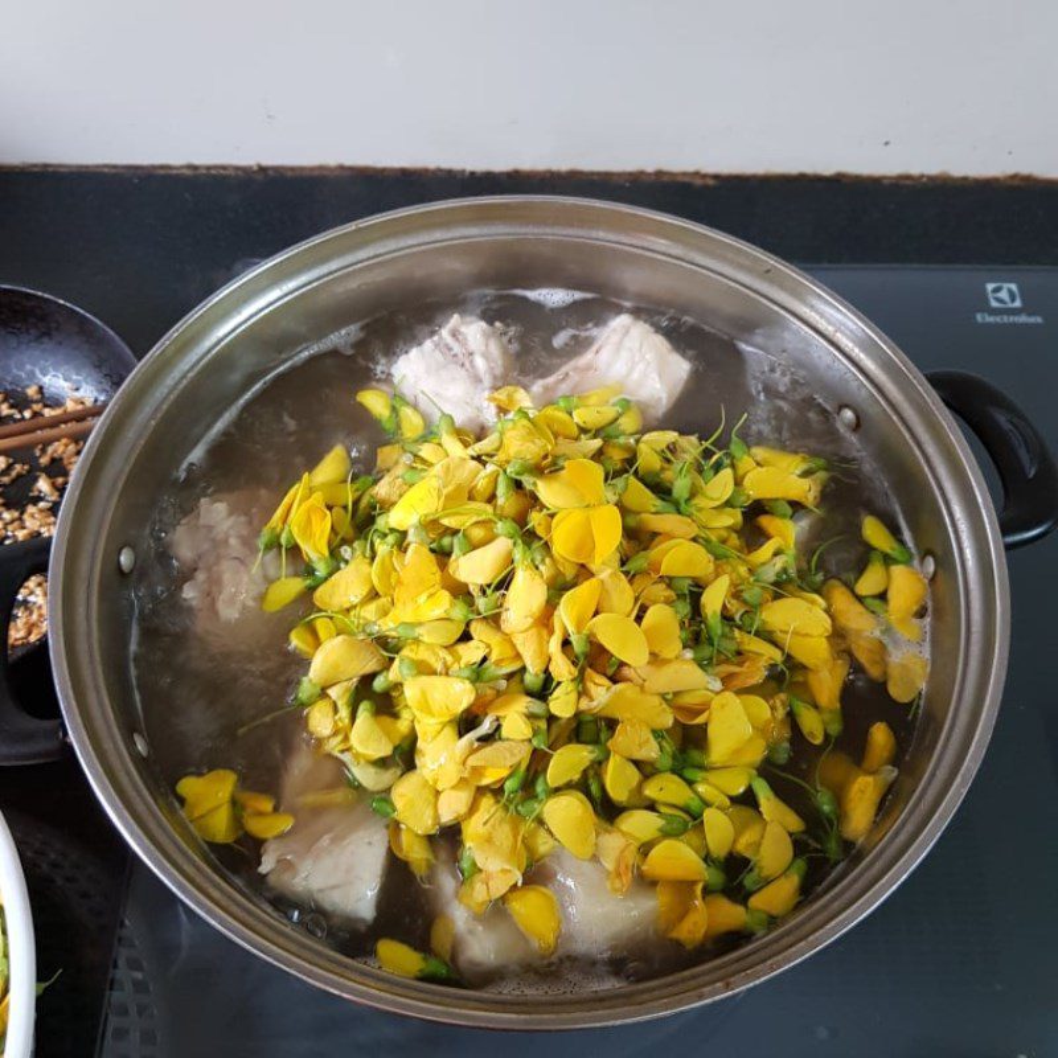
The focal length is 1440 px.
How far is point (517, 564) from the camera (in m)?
0.42
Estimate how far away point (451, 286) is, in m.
0.53
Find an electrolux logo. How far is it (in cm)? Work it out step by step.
Pixel: (1005, 303)
Edges: (985, 296), (1042, 322)
Span in pixels = sqrt((1042 - 985)^2 + (322 - 296)^2) = 63 px
Actual span ≈ 2.5 cm
Distance = focal length * actual span / span in pixels = 1440 * 2.5 / 63 = 57.1 cm
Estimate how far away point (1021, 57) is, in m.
0.59
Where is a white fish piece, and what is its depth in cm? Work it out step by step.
Pixel: (578, 910)
Edges: (435, 913), (655, 907)
Span in pixels = sqrt((655 - 435)^2 + (913 - 907)^2) = 220 px
Actual span ≈ 6.5 cm
Distance = focal length * actual span / span in pixels = 1440 * 6.5 / 220 = 42.5 cm
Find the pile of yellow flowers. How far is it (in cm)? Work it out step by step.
Pixel: (591, 656)
Edges: (263, 540), (893, 767)
Span in pixels = sqrt((893 - 263)^2 + (767 - 540)^2) = 670 px
Actual span ≈ 20.0 cm
Distance = focal length * actual span / span in pixels = 1440 * 20.0 / 670 = 43.0 cm
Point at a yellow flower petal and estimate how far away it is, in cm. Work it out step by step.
Pixel: (344, 660)
Edges: (308, 669), (381, 652)
Span in pixels = sqrt((381 - 308)^2 + (669 - 652)^2) = 75 px
Actual span ≈ 2.2 cm
Distance = focal length * actual span / span in pixels = 1440 * 2.2 / 75 = 42.2 cm
